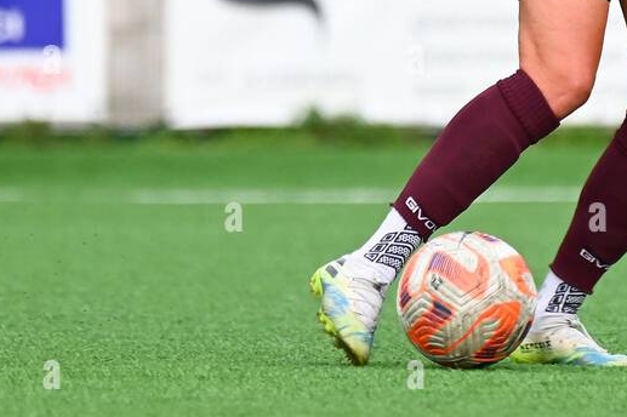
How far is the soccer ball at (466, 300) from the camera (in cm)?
543.4
